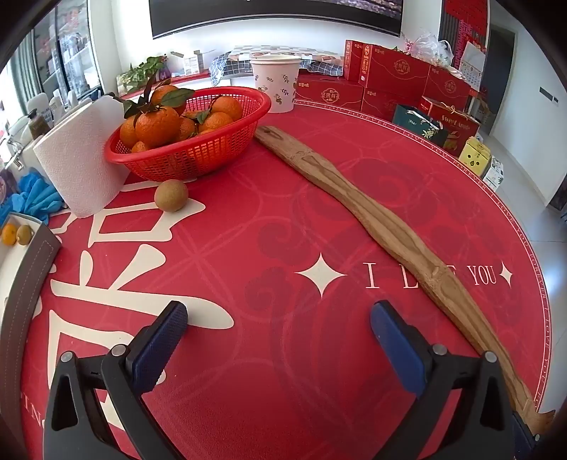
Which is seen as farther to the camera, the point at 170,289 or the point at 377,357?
the point at 170,289

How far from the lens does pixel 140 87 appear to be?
113.8cm

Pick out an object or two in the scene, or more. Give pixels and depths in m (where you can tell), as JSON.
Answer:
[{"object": "wooden strip", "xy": [372, 216], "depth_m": 0.142}, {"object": "grey box", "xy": [21, 233]}, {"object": "paper towel roll", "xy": [82, 163]}, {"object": "brown kiwi", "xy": [171, 195], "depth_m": 0.141}, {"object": "floral paper cup", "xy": [275, 82], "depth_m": 0.226}, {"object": "red mesh basket", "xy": [198, 155]}]

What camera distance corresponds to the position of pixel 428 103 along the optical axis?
816mm

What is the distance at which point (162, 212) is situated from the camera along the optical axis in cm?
15.6

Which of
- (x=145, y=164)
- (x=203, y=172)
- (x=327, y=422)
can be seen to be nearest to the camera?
(x=327, y=422)

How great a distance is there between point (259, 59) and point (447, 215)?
10.96 inches

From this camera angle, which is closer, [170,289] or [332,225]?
[170,289]

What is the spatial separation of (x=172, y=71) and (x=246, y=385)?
6.464 ft

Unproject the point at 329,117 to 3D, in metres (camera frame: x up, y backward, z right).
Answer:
(0.174, -0.263, 0.071)

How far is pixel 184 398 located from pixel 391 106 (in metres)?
1.43

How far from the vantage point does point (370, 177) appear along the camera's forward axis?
0.18 metres

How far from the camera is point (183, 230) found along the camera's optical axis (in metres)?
0.15

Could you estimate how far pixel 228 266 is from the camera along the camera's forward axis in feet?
0.42

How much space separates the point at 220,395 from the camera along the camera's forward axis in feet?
0.28

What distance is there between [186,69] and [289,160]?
5.376ft

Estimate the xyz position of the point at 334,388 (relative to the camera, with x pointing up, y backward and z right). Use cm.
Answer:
(-7.3, -8.8, 2.8)

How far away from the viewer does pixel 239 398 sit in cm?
8.5
